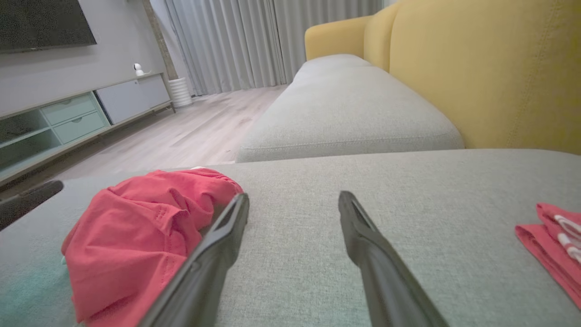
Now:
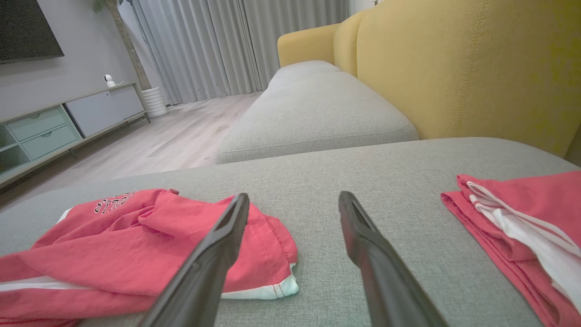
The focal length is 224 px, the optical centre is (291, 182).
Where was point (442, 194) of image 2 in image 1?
[518, 227]
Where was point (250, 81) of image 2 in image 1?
[275, 74]
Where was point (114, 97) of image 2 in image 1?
[141, 86]
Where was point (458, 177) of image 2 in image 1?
[539, 206]
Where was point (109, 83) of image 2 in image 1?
[137, 72]
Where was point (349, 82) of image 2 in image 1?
[382, 78]
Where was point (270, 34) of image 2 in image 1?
[297, 26]
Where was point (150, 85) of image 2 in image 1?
[176, 75]
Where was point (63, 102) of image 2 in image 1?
[94, 89]
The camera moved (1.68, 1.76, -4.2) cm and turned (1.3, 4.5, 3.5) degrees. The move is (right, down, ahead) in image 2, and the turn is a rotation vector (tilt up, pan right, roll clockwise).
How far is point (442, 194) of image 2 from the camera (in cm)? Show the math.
In image 1: (518, 227)
Lens distortion: too large to triangulate
Depth ≈ 23.6 cm
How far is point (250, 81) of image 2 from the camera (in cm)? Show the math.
In image 1: (275, 74)
Lens distortion: small
Corrected for the turn = (275, 74) rotated by (-1.3, -4.5, -3.5) degrees = (251, 81)
Shift in x = 251 - 250 = 1 px, too small to triangulate
Depth ≈ 346.1 cm
